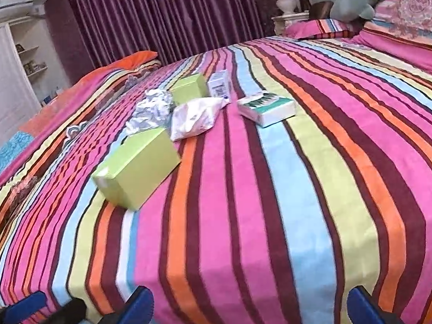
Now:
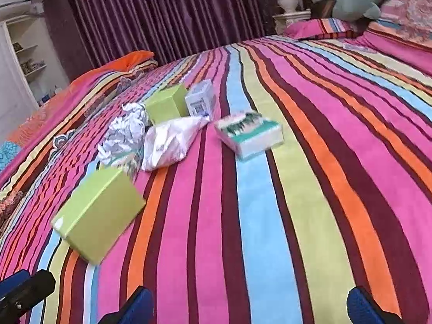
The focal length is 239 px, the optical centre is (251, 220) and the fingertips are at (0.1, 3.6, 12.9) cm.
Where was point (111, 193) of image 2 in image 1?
[150, 151]
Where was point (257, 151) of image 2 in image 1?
[274, 122]
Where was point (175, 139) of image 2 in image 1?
[206, 111]
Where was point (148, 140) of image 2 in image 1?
[178, 115]
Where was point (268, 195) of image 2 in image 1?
[289, 147]
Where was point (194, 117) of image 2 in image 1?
[216, 98]
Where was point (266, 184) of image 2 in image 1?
[286, 141]
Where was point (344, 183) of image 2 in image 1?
[348, 139]
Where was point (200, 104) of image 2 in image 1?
[221, 88]
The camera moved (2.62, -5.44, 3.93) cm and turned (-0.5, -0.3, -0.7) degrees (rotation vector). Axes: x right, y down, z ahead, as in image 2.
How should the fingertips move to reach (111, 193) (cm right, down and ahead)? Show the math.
Same point in image 1: (150, 151)
Lens distortion: too large to triangulate
Estimated depth ~ 18.2 cm
Right of the camera ~ -12.3 cm
Down from the camera ~ -2.4 cm
From the fingertips = (right, down, depth) - fingertips = (-12.3, -2.4, 18.2) - (0.1, 3.6, 12.9) = (-12.4, -6.0, 5.3) cm
Would closing now pinch that exact spot? no
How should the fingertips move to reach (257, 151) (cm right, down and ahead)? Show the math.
Same point in image 1: (274, 122)
Lens distortion: too large to triangulate
Estimated depth ~ 23.3 cm
Right of the camera = (x - centre x) * depth / focal length = (257 - 251) * 23.3 / 239 = 0.6 cm
Down from the camera = (y - centre y) * depth / focal length = (151 - 220) * 23.3 / 239 = -6.7 cm
From the fingertips = (right, down, depth) - fingertips = (0.6, -6.7, 23.3) - (0.1, 3.6, 12.9) = (0.5, -10.3, 10.4) cm
Would closing now pinch that exact spot? no
